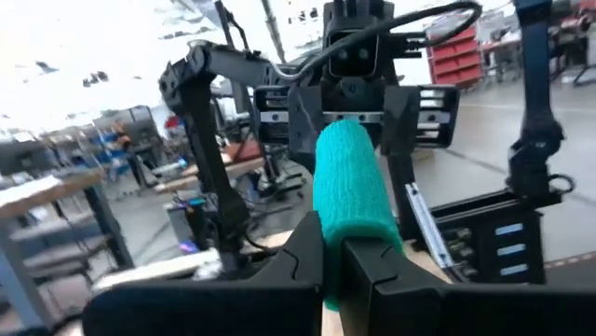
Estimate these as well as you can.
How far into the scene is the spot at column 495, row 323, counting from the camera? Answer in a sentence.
From the viewpoint of this photo, the spot at column 495, row 323 is 3.6 centimetres away.
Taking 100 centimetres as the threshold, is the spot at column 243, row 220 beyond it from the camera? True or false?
false
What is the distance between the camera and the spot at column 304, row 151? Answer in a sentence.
The z-distance from the camera to the spot at column 304, row 151 is 26.7 centimetres.
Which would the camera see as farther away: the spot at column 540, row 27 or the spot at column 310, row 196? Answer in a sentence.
For the spot at column 540, row 27 versus the spot at column 310, row 196, the deeper object is the spot at column 310, row 196.
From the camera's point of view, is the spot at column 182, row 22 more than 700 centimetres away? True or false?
false
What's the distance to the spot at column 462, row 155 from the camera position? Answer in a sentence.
By my estimate, the spot at column 462, row 155 is 329.5 centimetres from the camera.
